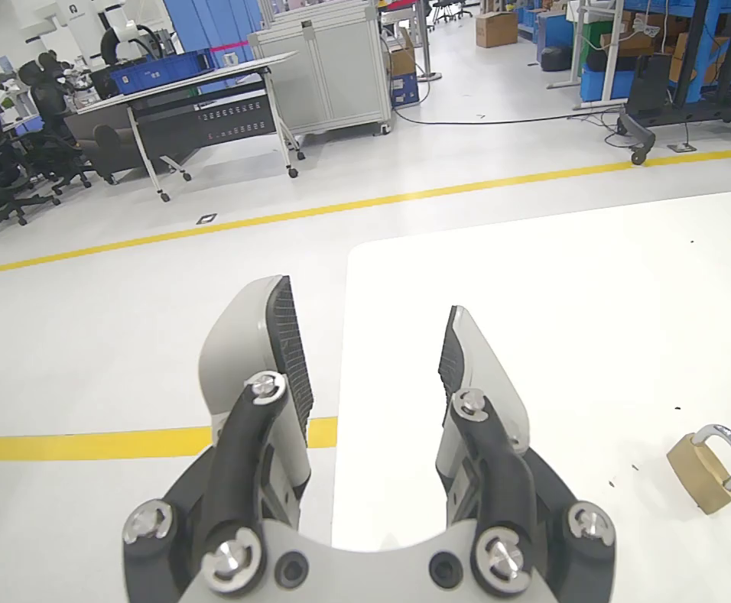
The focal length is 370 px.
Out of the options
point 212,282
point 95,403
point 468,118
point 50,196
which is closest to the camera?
point 95,403

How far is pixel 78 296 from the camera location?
2.07m

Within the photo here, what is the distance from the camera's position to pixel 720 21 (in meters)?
2.07

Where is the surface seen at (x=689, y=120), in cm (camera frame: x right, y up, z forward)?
(188.9, 106.4, 200.2)

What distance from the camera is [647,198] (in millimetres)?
1704

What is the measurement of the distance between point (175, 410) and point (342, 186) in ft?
5.59

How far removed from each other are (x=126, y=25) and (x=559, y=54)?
13.177 feet

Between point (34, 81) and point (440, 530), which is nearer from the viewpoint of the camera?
point (440, 530)

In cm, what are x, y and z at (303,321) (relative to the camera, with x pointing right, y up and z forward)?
(-26.1, -8.4, 154.5)

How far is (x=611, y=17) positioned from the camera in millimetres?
2778

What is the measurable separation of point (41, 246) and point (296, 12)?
8.542ft

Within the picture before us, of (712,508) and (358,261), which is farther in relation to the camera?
(358,261)

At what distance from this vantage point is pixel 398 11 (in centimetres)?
448.4

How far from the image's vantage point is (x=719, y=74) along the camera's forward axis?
199.3 cm

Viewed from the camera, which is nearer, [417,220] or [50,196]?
[417,220]

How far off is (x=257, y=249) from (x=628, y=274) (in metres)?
1.91

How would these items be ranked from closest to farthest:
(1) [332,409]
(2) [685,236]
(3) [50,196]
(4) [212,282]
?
(2) [685,236] → (1) [332,409] → (4) [212,282] → (3) [50,196]

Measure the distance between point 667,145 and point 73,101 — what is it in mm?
4537

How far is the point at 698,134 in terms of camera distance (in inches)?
81.61

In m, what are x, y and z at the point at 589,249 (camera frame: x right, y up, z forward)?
(0.267, 0.062, 0.426)

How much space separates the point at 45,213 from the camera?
10.817 feet

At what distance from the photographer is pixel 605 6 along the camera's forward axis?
268.3 centimetres

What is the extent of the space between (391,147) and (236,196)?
120.5cm
